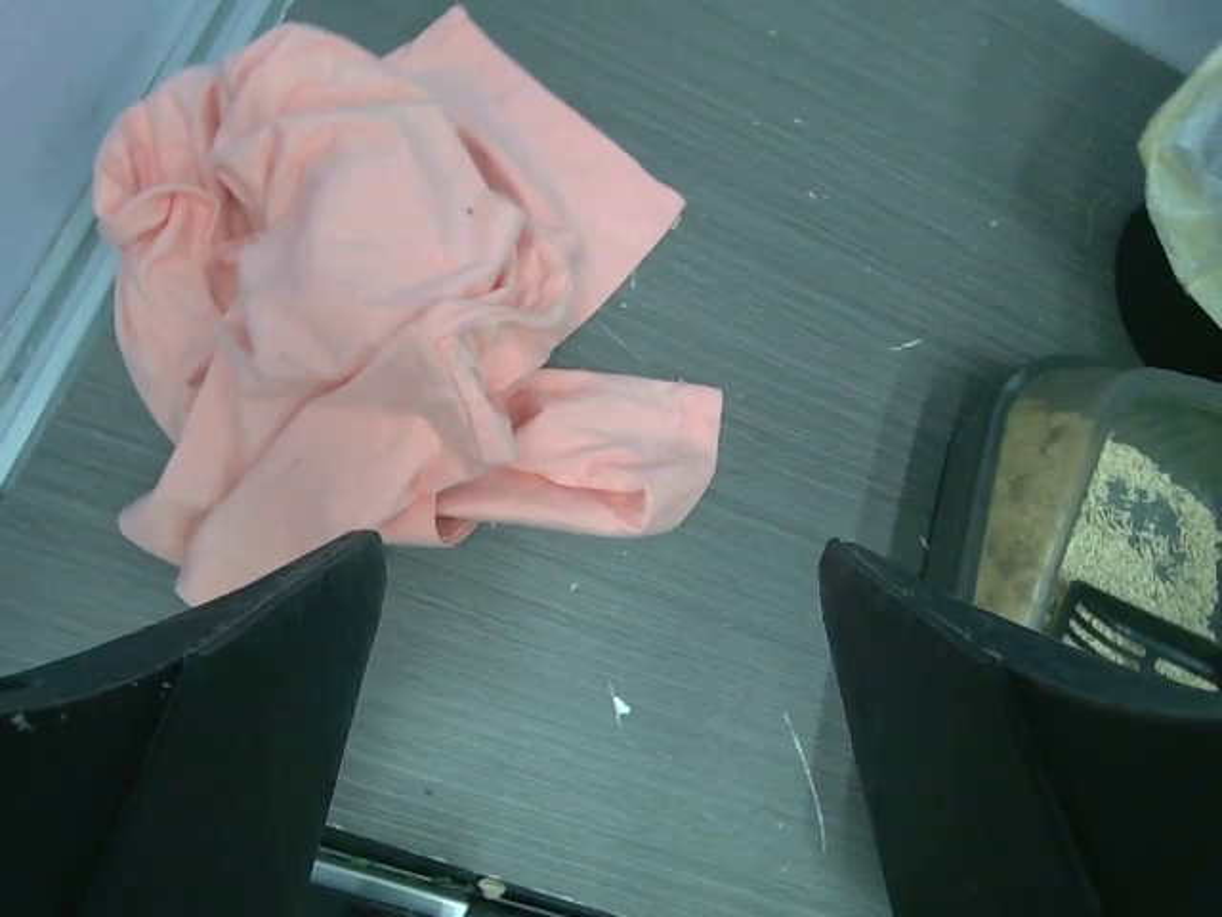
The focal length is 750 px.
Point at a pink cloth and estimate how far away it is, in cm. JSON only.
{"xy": [363, 239], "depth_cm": 31.7}
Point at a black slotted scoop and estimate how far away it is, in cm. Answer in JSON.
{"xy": [1096, 621], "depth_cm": 45.0}
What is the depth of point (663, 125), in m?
0.47
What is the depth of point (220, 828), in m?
0.09
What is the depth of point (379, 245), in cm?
31.8
